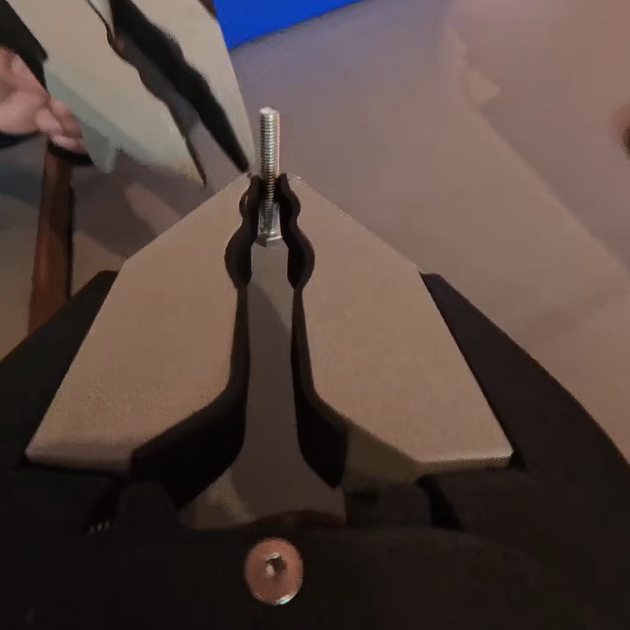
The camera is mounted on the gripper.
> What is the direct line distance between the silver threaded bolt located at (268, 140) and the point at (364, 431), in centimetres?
That's roughly 8.5cm.
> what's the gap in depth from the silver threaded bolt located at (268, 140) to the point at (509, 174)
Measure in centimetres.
10.6cm, approximately.
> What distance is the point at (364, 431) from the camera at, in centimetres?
Its depth is about 7.2cm.
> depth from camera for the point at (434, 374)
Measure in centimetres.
It's roughly 8.0cm from the lens.
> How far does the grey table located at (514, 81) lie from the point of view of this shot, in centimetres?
Its depth is about 26.6cm.
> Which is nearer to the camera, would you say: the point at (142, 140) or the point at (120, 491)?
The point at (120, 491), by the look of it.
